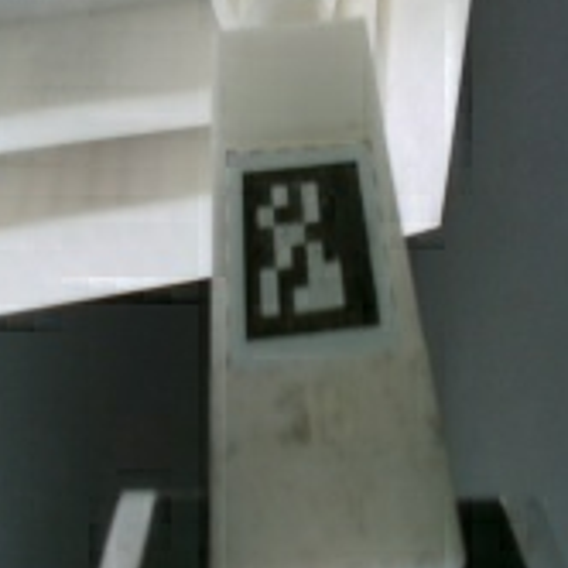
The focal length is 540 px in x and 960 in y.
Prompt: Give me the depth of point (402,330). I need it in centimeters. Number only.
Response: 7.7

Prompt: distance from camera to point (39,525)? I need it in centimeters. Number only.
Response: 28.4

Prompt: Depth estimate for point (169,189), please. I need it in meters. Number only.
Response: 0.161

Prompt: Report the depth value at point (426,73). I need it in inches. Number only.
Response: 5.8

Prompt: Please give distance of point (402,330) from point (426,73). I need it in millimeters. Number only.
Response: 82

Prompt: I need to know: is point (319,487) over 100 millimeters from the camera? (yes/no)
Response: No

